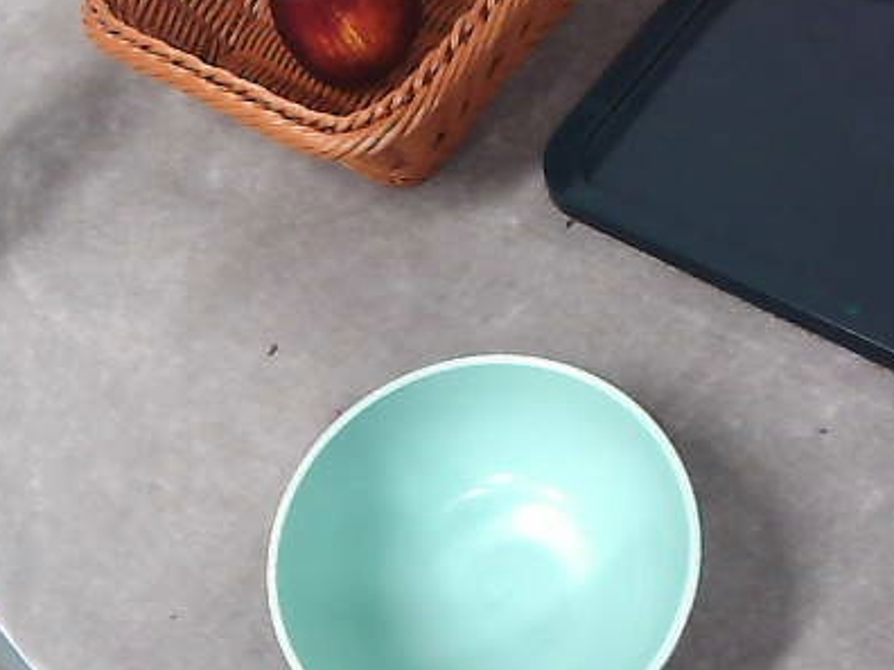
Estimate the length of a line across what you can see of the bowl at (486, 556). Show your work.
True span ≈ 11.6 cm
Edges: (298, 465), (673, 648)
Apparent span = √((673 - 298)² + (648 - 465)²) = 417 px
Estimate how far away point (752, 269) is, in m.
0.336
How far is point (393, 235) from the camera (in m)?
0.404
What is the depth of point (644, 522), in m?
0.287
